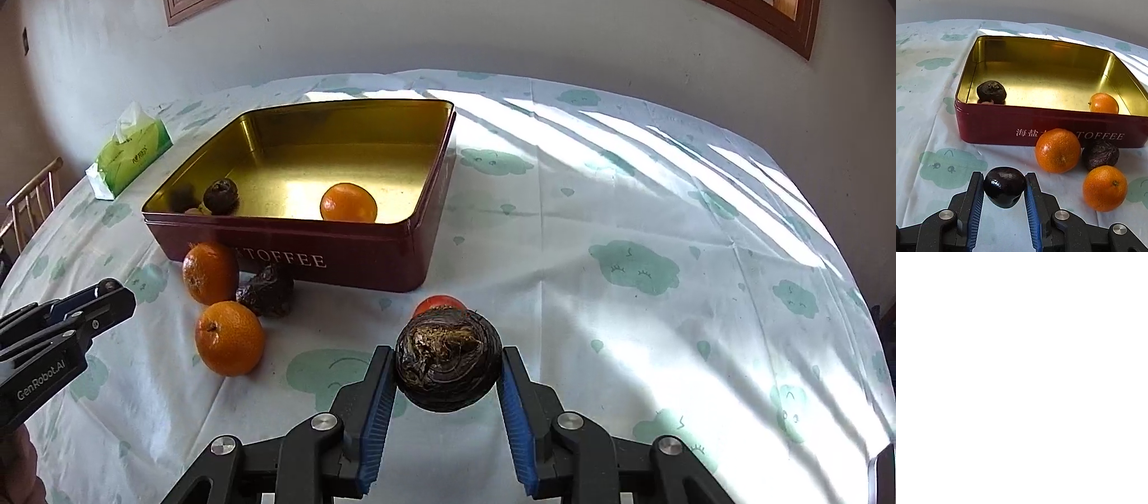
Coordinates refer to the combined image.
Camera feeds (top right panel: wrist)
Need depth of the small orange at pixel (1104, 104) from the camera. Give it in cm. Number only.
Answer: 22.4
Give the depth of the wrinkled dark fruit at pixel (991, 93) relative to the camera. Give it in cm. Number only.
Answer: 22.7
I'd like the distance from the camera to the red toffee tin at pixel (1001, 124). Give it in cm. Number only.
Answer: 17.8
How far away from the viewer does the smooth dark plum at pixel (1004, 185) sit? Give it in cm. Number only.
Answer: 10.4
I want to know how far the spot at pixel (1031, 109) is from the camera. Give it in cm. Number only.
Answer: 16.6
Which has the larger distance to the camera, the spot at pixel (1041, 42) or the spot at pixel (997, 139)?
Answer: spot at pixel (1041, 42)
